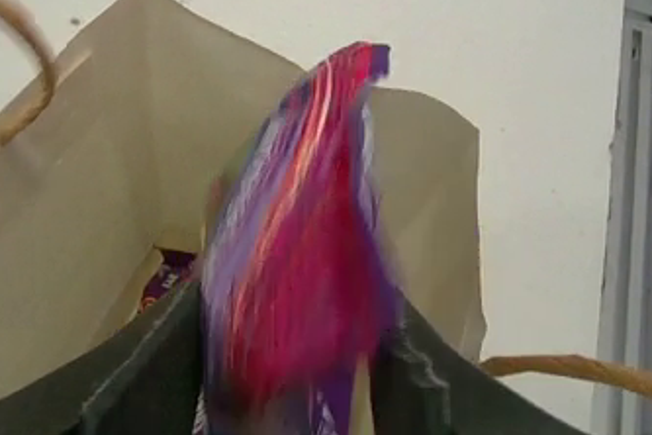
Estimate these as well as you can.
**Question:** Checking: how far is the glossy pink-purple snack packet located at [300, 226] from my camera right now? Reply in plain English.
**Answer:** In camera coordinates, the glossy pink-purple snack packet located at [300, 226] has a depth of 0.13 meters.

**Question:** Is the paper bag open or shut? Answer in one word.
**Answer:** Open

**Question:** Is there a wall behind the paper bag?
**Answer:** Yes, a white one.

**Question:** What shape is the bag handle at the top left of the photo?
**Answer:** A curved loop or arc

